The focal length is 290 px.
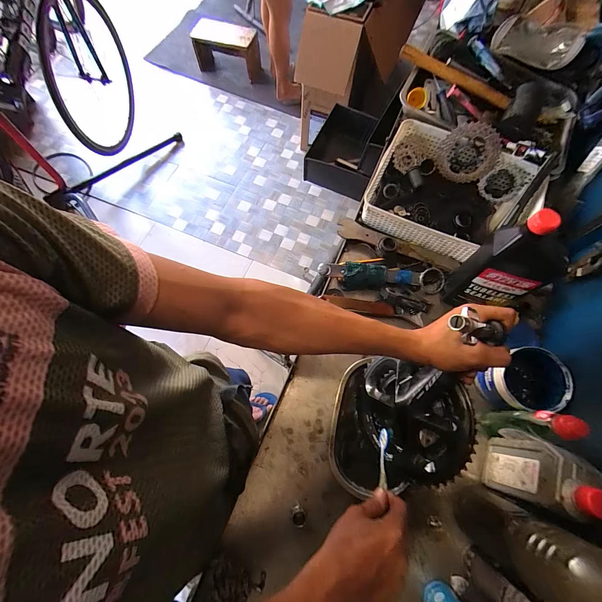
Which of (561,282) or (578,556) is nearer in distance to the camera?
(578,556)

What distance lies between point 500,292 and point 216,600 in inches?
25.50

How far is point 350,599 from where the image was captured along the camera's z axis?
30.7cm

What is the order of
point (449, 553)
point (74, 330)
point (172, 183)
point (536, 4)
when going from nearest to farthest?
point (74, 330), point (449, 553), point (536, 4), point (172, 183)

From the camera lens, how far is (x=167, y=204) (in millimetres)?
1672

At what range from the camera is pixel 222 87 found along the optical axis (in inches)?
83.11

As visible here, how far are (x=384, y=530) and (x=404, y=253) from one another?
47.5cm

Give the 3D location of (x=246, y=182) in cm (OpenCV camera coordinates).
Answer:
(-32.6, -71.4, 176.4)

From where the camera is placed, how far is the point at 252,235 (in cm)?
161.8

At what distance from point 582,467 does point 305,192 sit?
164.8 centimetres

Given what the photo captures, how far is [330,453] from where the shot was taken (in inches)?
19.04

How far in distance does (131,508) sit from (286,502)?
323mm

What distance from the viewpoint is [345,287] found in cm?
59.8

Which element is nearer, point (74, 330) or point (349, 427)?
point (74, 330)

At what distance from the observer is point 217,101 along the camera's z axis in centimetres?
196.7

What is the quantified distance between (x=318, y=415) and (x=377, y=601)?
246mm

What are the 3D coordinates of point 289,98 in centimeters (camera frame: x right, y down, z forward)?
(-7.8, -137.9, 199.8)

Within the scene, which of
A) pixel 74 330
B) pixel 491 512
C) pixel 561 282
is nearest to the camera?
pixel 74 330

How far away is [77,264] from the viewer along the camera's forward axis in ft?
0.717

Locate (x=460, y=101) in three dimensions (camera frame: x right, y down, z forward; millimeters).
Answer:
(359, -448, 660)

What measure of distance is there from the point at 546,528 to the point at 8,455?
0.492 m

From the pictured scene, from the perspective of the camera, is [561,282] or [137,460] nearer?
[137,460]

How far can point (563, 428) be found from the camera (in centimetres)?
38.6
